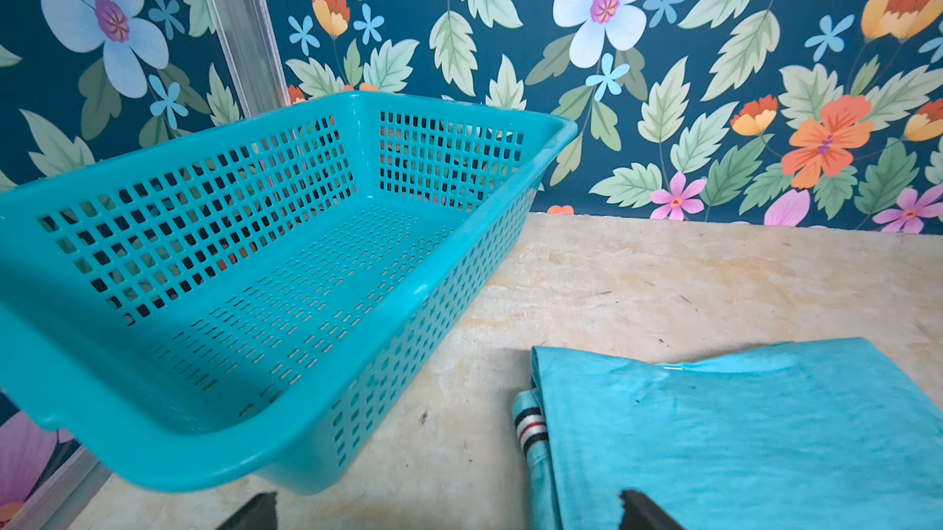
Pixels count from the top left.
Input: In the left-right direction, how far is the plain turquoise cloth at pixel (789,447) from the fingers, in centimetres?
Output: right 16.5
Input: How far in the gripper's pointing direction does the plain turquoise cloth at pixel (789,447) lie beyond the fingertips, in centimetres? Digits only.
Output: 6.5
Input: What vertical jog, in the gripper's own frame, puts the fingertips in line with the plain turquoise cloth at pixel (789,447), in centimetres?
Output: down 4.9
